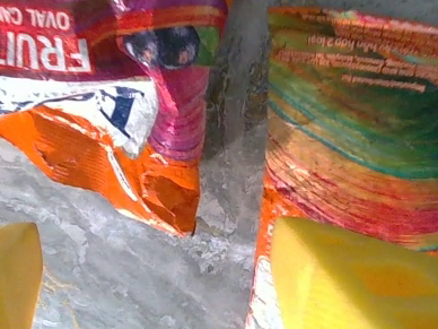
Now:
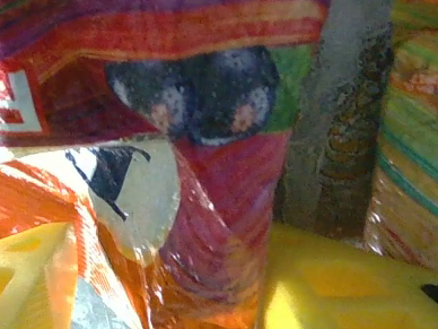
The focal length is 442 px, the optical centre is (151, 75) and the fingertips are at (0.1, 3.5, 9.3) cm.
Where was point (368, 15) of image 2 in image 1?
[262, 23]
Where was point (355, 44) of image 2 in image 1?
[257, 39]
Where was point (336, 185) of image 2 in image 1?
[253, 123]
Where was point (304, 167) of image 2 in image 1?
[235, 113]
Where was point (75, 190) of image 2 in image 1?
[99, 129]
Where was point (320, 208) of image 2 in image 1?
[244, 138]
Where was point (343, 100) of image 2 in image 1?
[254, 71]
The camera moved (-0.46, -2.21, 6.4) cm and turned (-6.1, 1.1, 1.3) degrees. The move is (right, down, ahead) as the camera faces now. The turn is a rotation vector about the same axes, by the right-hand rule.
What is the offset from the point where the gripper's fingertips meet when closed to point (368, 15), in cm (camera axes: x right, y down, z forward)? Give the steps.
Same point in image 1: (262, 23)
Lens distortion: small
With the camera's turn undone = (262, 23) rotated by (6.1, -1.1, -1.3) degrees = (253, -28)
Disparity in x = 253 - 368 = -115 px
Pixels from centre = 253 - 151 = 102 px
Depth = (focal length × move right - pixels from centre × move ahead) / disparity = (442 × (-0.46) - 102 × 6.4) / (-115) = (-203.32 - 652.8) / (-115) = -856.12 / (-115) = 7.4 cm
Right of the camera = (x - centre x) × depth / focal length = (368 - 151) × 7.4 / 442 = 3.6 cm
Down from the camera = (y - centre y) × depth / focal length = (15 - 75) × 7.4 / 442 = -1.0 cm
Offset = (right, down, depth) - fingertips = (3.6, -1.0, 7.4) - (0.1, 3.5, 9.3) = (3.5, -4.5, -1.9) cm
Between the fingers? no
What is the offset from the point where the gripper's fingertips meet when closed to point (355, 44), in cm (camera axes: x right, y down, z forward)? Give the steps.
Same point in image 1: (257, 39)
Lens distortion: small
With the camera's turn undone = (257, 39) rotated by (6.1, -1.1, -1.3) degrees = (248, -11)
Disparity in x = 248 - 355 = -107 px
Pixels from centre = 248 - 151 = 97 px
Depth = (focal length × move right - pixels from centre × move ahead) / disparity = (442 × (-0.46) - 97 × 6.4) / (-107) = (-203.32 - 620.8) / (-107) = -824.12 / (-107) = 7.7 cm
Right of the camera = (x - centre x) × depth / focal length = (355 - 151) × 7.7 / 442 = 3.6 cm
Down from the camera = (y - centre y) × depth / focal length = (44 - 75) × 7.7 / 442 = -0.5 cm
Offset = (right, down, depth) - fingertips = (3.6, -0.5, 7.7) - (0.1, 3.5, 9.3) = (3.5, -4.0, -1.6) cm
Between the fingers? no
